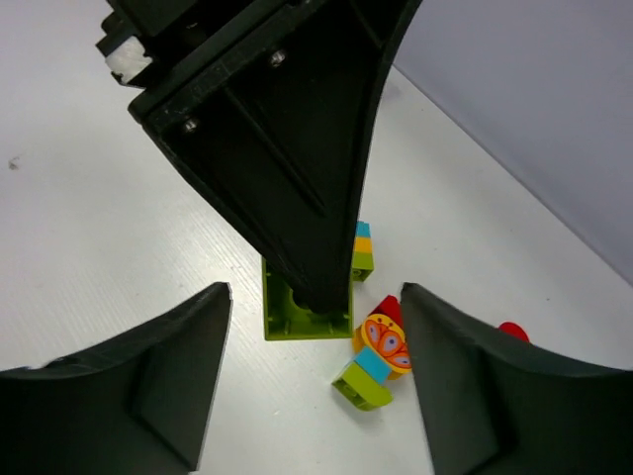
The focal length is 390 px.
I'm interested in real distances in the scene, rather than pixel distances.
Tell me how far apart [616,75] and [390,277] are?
373 mm

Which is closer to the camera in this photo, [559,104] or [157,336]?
[157,336]

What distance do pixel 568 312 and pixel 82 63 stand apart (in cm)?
68.3

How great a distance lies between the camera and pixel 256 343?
1.192 ft

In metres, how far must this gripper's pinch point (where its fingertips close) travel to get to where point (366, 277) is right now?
0.27

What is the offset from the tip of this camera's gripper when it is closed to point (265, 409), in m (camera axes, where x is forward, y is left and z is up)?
(0.187, 0.041, -0.129)

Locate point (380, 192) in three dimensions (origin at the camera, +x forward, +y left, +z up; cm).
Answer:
(49.9, -8.6, 5.5)

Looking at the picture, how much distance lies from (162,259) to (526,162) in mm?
546

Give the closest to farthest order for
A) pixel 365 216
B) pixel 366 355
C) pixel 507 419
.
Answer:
pixel 507 419, pixel 366 355, pixel 365 216

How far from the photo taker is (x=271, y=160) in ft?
0.37

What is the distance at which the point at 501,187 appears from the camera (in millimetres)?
560

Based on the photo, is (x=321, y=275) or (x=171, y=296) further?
(x=171, y=296)

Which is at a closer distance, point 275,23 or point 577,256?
point 275,23

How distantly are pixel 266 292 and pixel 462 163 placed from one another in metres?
0.50

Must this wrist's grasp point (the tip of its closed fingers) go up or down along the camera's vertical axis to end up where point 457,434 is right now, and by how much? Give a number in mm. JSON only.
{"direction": "down", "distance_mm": 24}

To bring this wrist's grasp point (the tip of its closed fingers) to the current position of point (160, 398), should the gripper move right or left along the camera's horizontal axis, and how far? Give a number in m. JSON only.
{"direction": "left", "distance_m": 0.034}

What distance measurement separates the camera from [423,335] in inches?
4.45

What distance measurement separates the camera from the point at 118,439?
0.223 ft

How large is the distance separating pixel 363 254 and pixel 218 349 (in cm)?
28.6

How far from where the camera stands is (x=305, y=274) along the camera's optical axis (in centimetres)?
13.0

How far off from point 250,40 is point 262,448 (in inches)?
12.56

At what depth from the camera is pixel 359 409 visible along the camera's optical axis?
1.158 ft

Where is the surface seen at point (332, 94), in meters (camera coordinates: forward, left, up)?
(0.110, -0.006, 0.040)

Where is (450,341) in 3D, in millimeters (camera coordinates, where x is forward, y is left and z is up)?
(91, -32, -25)

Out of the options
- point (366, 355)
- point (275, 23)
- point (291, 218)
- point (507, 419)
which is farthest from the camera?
point (366, 355)

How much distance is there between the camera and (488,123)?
2.036 ft

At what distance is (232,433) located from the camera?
1.050ft
